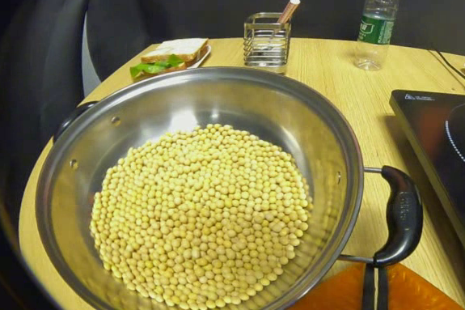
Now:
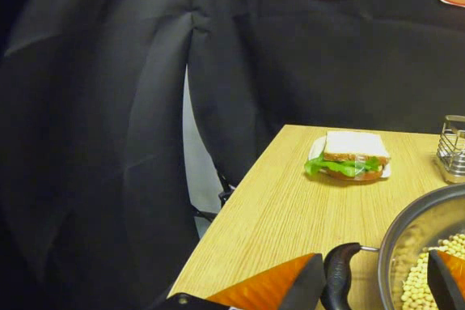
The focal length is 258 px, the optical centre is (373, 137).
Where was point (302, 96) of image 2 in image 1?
[173, 23]
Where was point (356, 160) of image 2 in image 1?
[163, 60]
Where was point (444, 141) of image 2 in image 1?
[252, 42]
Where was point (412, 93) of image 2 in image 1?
[267, 7]
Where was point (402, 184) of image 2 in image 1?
hidden
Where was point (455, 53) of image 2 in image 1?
out of view
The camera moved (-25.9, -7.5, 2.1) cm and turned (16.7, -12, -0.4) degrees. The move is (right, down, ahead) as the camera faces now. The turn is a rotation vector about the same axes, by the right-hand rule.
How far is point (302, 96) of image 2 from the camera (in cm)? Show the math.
Same point in image 1: (173, 23)
Lens distortion: too large to triangulate
Depth by eye: about 70.9 cm
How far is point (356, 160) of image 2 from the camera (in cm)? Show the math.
Same point in image 1: (163, 60)
Lens distortion: too large to triangulate
Depth by eye: about 39.0 cm
